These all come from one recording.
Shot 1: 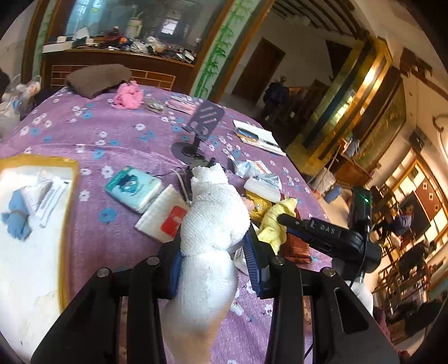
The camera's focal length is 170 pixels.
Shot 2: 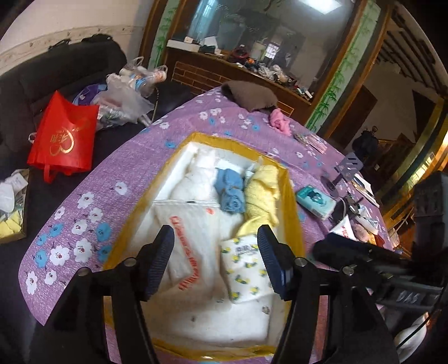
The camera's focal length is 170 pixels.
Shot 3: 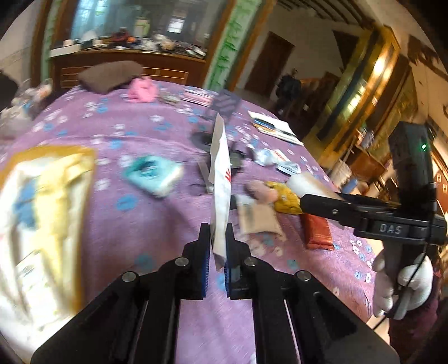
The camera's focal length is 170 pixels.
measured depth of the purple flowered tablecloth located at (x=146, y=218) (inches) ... 8.1
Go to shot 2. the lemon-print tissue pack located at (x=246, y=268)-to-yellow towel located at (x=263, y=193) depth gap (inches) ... 2.5
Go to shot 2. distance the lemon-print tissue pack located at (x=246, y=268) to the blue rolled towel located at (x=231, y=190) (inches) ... 4.0
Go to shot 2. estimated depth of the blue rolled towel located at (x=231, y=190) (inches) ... 8.8
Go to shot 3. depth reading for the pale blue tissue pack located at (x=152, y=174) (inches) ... 8.7
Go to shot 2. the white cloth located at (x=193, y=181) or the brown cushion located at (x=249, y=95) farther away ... brown cushion
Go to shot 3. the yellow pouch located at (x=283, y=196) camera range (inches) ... 11.6
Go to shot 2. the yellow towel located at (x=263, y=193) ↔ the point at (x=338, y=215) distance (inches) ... 9.4
